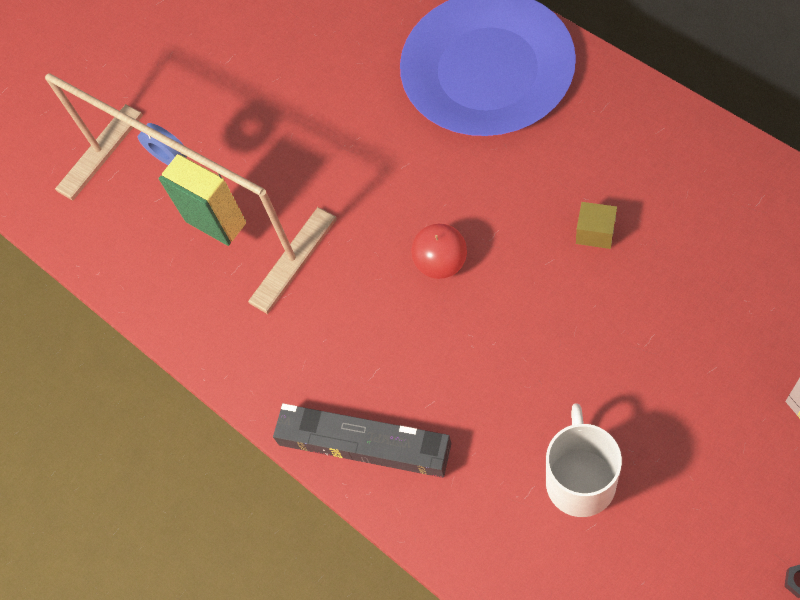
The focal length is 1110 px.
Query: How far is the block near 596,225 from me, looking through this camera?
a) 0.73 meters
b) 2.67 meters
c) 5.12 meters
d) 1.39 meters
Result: d
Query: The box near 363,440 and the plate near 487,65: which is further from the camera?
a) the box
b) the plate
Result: b
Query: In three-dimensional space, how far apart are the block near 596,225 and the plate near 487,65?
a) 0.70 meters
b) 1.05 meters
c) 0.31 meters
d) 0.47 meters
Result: c
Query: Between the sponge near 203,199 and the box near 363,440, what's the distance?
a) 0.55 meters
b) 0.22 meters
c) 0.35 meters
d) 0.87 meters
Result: c
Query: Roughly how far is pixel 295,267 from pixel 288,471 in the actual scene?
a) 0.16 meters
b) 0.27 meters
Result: b
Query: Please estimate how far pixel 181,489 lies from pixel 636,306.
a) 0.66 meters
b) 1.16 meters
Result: b
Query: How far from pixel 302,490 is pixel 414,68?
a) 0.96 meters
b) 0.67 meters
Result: a
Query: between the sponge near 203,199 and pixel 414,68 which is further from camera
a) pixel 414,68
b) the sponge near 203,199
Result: a
